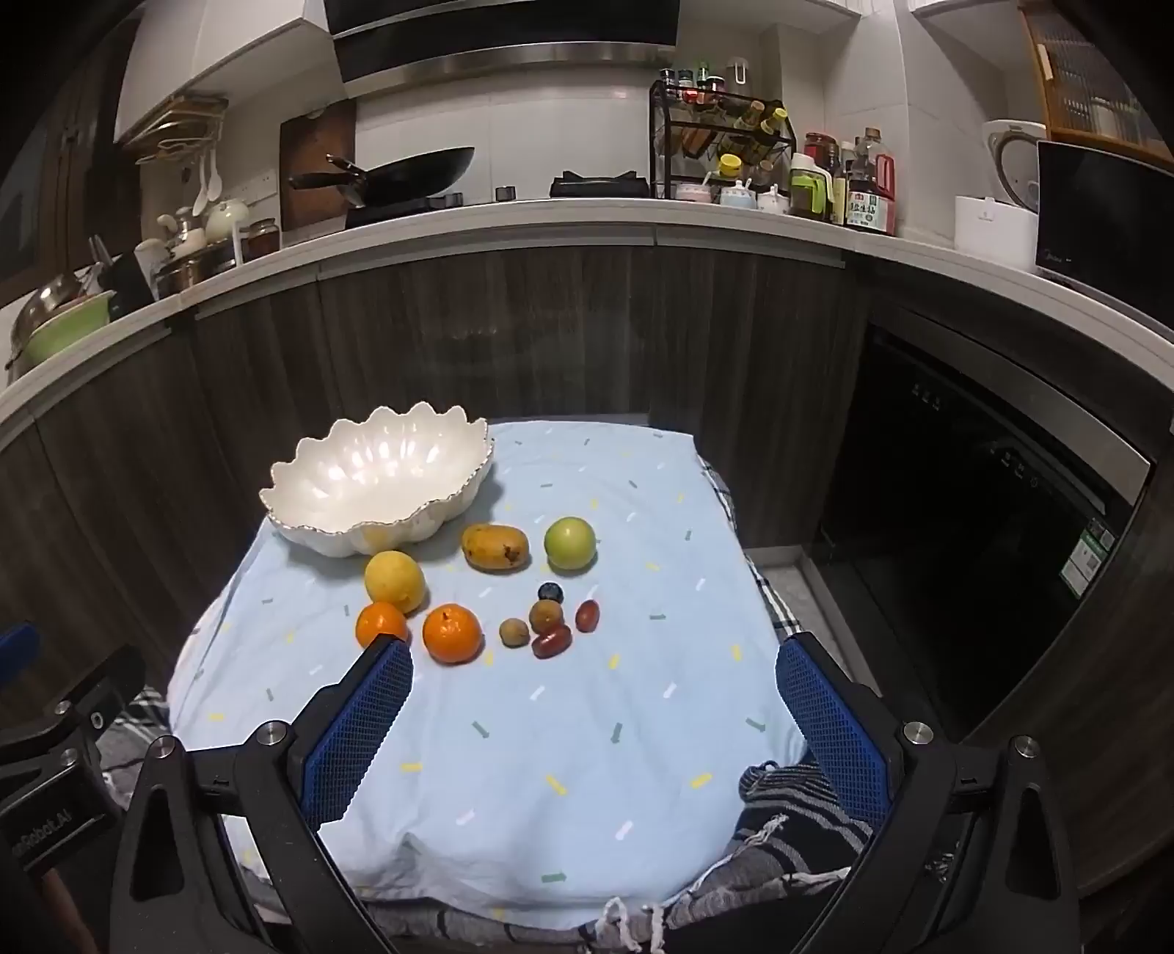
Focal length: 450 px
Prompt: Where is the lemon located with respect to the camera? Answer as x, y, z in m, with axes x forward, y right, z up.
Response: (0.345, -0.165, -0.059)

Prompt: Camera-frame coordinates of the green apple (x forward, y right, z up), in m?
Response: (0.396, -0.022, -0.031)

